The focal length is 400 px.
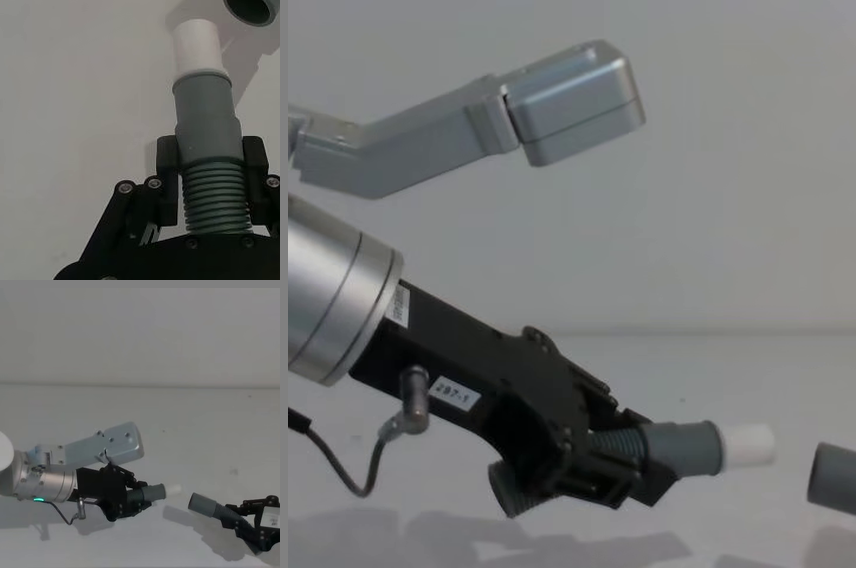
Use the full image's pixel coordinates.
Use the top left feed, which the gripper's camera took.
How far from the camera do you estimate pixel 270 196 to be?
12.9cm

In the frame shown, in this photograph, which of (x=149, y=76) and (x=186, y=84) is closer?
(x=186, y=84)

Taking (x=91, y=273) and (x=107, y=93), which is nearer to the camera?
(x=91, y=273)

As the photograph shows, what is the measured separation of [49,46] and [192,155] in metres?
0.188

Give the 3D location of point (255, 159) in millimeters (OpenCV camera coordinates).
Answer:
(42, 7, 142)

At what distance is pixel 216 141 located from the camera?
0.143m

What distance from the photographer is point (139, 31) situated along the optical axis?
287mm

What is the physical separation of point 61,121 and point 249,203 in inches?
6.38

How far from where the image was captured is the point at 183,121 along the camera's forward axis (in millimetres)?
151

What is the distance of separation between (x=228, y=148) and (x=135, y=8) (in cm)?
18.9

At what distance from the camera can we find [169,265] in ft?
0.349

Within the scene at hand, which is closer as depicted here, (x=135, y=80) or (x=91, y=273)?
(x=91, y=273)

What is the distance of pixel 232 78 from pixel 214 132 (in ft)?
0.403

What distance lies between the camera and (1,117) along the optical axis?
27.7cm

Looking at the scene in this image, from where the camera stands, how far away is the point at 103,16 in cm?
29.9

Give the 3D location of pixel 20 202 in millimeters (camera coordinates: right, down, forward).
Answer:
(-69, 36, 249)

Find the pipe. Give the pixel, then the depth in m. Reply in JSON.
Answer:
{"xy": [217, 199], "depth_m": 0.138}

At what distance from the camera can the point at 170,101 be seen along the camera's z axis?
0.848ft
